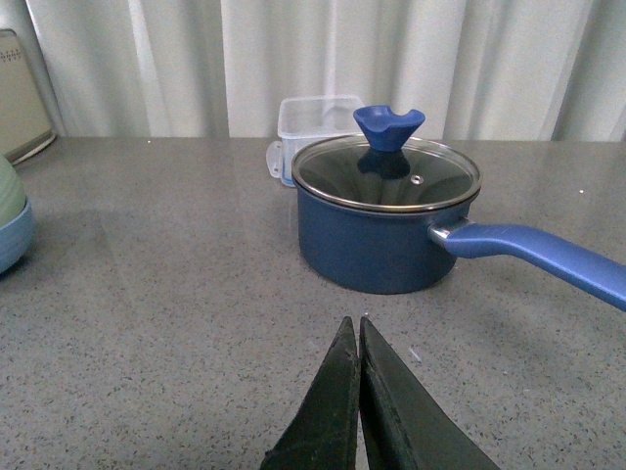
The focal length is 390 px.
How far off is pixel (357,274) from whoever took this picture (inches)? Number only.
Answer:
13.0
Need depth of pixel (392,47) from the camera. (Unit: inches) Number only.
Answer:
25.5
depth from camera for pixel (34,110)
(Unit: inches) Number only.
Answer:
25.4
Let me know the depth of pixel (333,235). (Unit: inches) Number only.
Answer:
12.6
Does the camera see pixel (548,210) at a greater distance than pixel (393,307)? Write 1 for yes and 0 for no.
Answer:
1
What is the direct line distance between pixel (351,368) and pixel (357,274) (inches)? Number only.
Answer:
9.9
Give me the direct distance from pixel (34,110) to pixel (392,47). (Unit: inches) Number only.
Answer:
23.9
